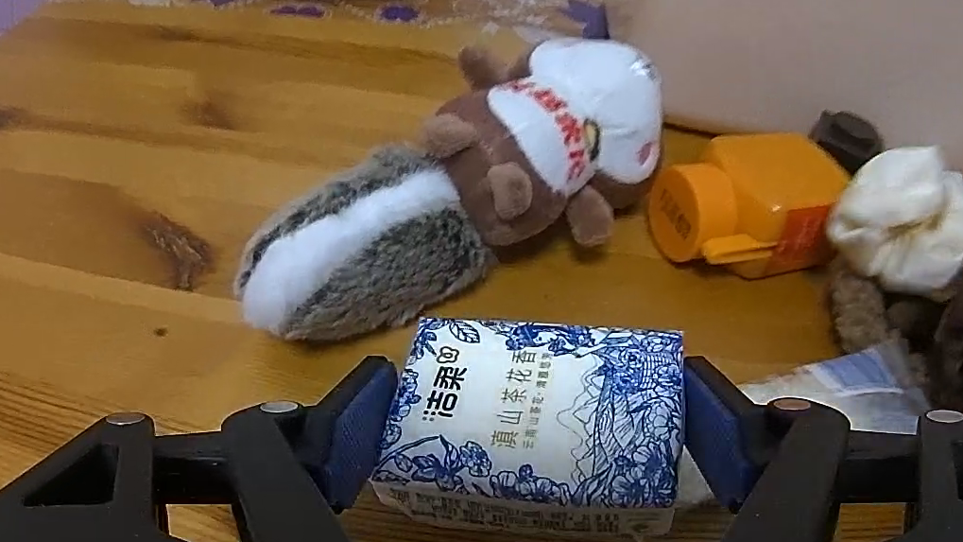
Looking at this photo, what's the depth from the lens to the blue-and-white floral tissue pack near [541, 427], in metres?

0.126

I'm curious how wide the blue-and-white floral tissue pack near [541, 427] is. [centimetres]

5.5

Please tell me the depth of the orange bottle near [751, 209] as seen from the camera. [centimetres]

25.0

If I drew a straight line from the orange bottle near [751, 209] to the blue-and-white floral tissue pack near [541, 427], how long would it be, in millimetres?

151

